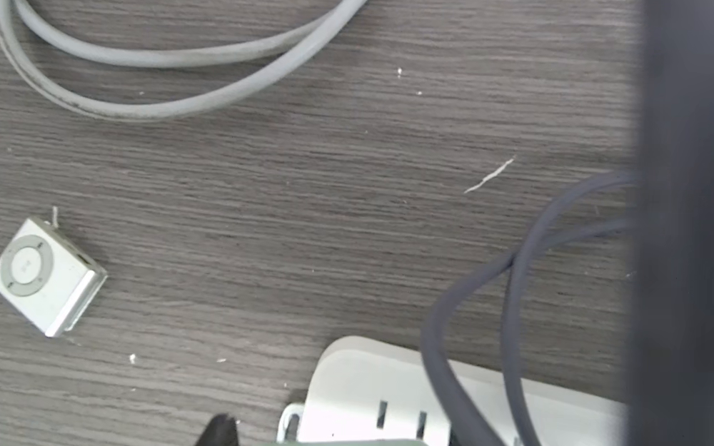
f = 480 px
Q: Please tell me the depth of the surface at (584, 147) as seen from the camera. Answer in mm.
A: ~190 millimeters.
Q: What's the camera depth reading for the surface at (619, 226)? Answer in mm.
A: ~186 millimeters.
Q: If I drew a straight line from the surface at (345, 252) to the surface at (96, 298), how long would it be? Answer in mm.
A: ~103 millimeters.
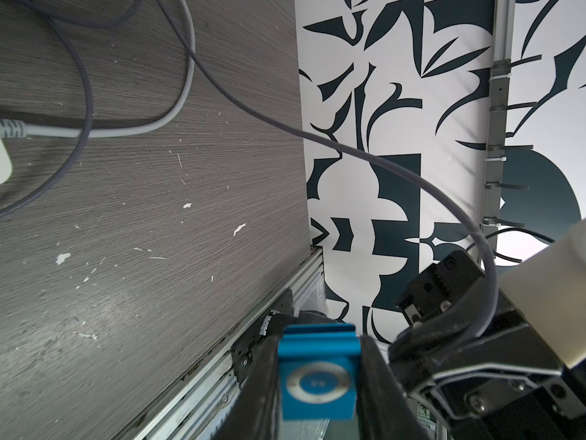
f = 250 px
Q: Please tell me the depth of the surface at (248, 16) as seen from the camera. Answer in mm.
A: ~453 millimeters.
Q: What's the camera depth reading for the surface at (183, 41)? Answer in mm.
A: ~336 millimeters.
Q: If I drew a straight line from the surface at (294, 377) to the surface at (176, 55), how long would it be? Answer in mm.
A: ~381 millimeters.
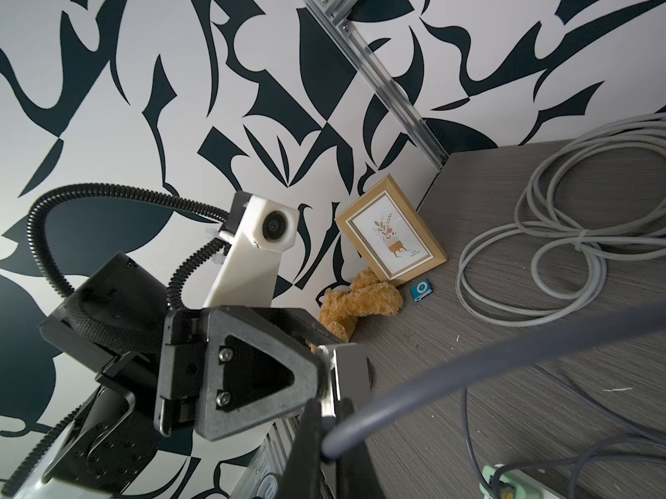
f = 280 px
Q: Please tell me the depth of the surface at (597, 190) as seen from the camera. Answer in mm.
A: ~409 millimeters.
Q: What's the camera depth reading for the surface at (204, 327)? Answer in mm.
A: ~156 millimeters.
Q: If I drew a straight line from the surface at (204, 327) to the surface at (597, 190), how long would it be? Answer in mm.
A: ~535 millimeters.
